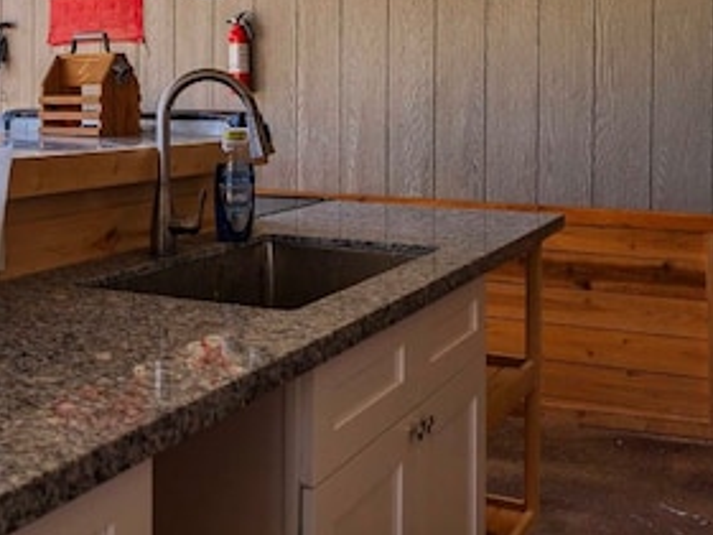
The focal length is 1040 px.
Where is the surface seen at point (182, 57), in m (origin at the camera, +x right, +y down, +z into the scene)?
(-0.71, -0.86, 4.17)

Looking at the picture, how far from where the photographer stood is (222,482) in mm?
1440

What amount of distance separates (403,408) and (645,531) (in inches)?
59.7

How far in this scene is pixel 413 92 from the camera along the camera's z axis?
12.7 ft

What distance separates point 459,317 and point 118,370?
0.93m

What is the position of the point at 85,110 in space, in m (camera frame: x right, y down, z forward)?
(-0.62, -0.36, 2.31)

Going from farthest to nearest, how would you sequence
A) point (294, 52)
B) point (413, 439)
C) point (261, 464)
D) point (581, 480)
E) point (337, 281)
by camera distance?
point (294, 52) > point (581, 480) > point (337, 281) > point (413, 439) > point (261, 464)

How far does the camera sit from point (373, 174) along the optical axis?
397 cm

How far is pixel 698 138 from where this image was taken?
3556 mm

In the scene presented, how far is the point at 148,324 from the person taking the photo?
1408 millimetres

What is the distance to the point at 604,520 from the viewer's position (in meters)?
3.04

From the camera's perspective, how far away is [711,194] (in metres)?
3.58

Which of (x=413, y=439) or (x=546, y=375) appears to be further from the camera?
(x=546, y=375)

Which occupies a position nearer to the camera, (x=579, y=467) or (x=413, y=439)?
(x=413, y=439)

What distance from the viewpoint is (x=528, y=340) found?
2.67 m

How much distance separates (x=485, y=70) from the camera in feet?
12.3

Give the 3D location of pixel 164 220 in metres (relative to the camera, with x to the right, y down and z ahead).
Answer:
(-0.37, -0.09, 1.96)

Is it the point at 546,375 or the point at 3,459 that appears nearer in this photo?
the point at 3,459

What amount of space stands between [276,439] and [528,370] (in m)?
1.32

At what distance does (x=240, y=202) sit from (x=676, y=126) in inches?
77.9

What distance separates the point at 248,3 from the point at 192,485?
9.56 feet

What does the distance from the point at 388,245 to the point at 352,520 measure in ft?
2.37

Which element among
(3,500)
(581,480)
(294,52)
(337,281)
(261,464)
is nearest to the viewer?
(3,500)
